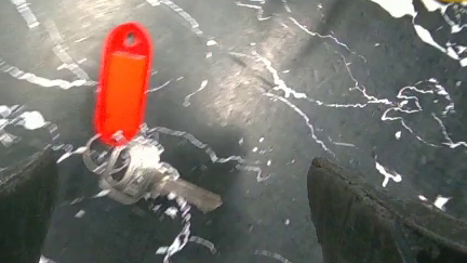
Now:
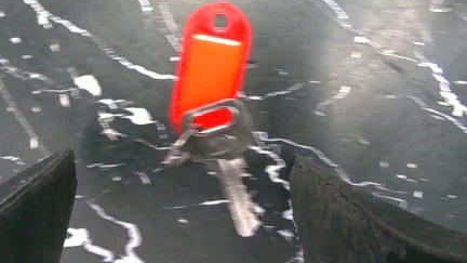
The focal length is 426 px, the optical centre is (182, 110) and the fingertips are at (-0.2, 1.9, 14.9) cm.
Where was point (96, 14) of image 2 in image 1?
out of view
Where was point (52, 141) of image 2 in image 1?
out of view
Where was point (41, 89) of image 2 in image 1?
out of view
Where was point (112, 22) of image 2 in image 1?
[2, 37]
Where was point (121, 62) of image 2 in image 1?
[12, 73]
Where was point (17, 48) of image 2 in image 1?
out of view
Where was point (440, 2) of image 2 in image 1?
[262, 13]
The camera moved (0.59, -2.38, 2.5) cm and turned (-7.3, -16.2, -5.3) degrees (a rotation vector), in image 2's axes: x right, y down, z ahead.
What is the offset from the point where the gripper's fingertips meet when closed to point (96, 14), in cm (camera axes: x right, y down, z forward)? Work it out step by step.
Same point in image 1: out of view, so can't triangulate
Estimated depth ≈ 14.8 cm
Right of the camera = (x − centre x) × depth / focal length = (96 − 182) × 14.8 / 426 = -3.0 cm
Down from the camera = (y − centre y) × depth / focal length = (14 − 110) × 14.8 / 426 = -3.3 cm
From the fingertips = (right, down, depth) − fingertips = (-3.0, -3.3, 14.8) − (-0.2, 1.9, 14.9) = (-2.8, -5.2, -0.1) cm
Between the fingers? no
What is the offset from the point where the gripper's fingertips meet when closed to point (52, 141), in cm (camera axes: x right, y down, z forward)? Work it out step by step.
Same point in image 1: out of view, so can't triangulate
Estimated depth ≈ 16.0 cm
Right of the camera = (x − centre x) × depth / focal length = (52 − 182) × 16.0 / 426 = -4.9 cm
Down from the camera = (y − centre y) × depth / focal length = (141 − 110) × 16.0 / 426 = 1.2 cm
From the fingertips = (right, down, depth) − fingertips = (-4.9, 1.2, 16.0) − (-0.2, 1.9, 14.9) = (-4.7, -0.7, 1.1) cm
Between the fingers? maybe
